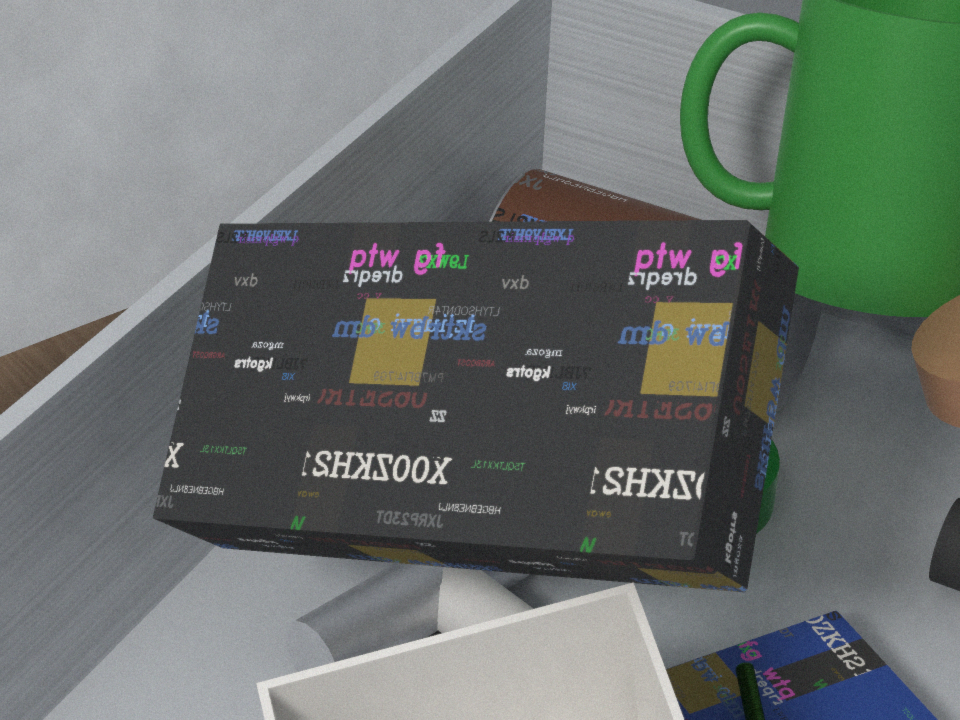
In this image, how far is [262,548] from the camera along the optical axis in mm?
700

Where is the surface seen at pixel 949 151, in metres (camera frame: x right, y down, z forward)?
(0.157, -0.070, 0.790)

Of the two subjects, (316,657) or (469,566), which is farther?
(316,657)

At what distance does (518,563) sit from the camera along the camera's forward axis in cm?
64.4

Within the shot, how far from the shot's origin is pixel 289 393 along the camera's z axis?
2.213 ft

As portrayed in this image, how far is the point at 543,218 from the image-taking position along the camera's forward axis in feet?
2.90

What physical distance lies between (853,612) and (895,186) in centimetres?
14.6

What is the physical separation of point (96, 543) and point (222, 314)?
98 millimetres

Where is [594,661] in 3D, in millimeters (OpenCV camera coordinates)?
(32, 84, 657)

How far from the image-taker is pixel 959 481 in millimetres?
864

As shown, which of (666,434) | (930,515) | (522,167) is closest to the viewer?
(666,434)

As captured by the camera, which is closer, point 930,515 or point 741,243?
point 741,243

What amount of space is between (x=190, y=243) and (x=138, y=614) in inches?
16.33

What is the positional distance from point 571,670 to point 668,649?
13.5 centimetres

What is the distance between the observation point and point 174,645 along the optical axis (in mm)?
780

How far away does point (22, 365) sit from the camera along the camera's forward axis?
907mm

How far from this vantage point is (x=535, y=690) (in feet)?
2.17
